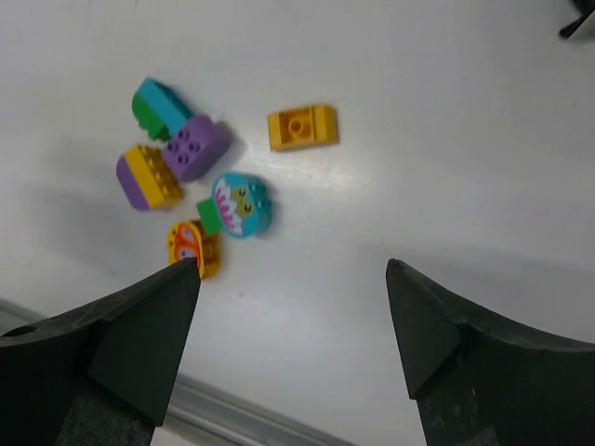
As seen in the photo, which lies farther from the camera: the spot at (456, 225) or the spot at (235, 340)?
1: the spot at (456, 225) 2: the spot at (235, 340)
2
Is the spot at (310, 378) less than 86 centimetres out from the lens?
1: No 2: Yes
2
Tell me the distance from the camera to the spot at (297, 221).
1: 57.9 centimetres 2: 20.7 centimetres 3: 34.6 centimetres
3
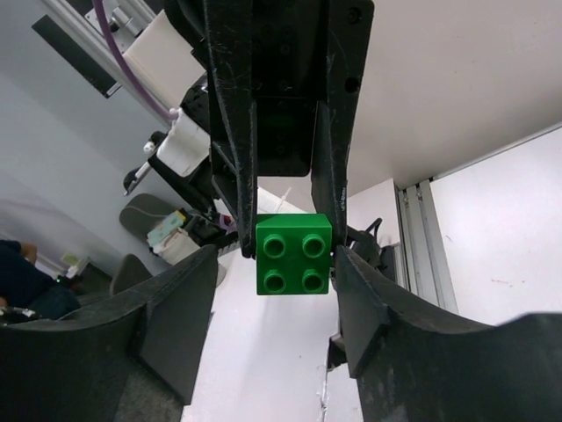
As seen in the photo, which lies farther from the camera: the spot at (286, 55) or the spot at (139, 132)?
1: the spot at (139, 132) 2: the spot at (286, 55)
1
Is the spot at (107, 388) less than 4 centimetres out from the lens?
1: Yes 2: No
2
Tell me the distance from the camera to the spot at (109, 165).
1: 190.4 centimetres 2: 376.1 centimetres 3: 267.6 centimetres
3
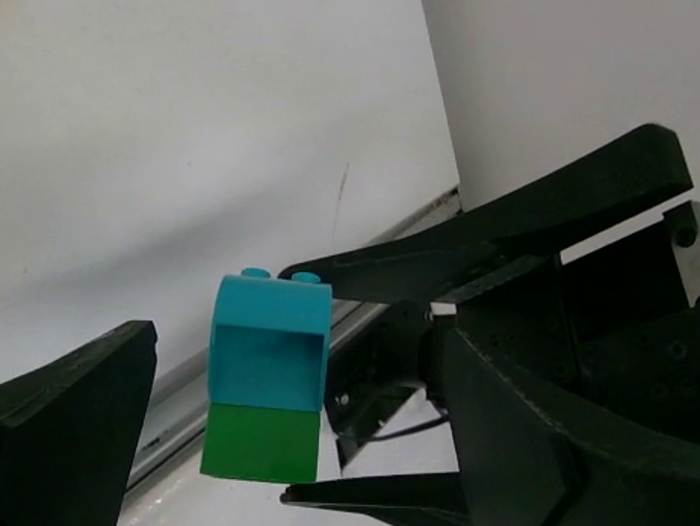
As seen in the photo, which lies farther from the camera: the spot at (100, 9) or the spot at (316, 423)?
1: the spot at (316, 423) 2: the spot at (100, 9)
2
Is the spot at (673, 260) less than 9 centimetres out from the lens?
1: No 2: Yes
1
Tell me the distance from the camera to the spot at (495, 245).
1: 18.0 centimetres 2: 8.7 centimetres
1
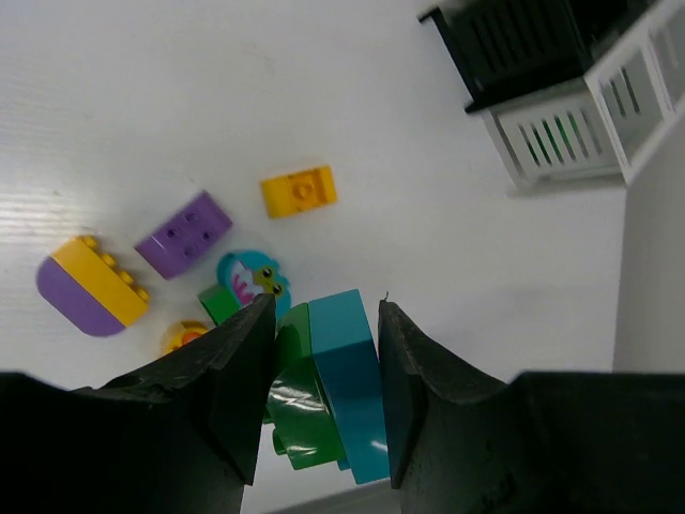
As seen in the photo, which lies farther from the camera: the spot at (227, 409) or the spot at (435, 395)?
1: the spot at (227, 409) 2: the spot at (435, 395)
1
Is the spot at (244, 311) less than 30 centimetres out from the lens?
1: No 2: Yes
2
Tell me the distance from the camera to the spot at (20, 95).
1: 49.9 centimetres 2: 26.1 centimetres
2
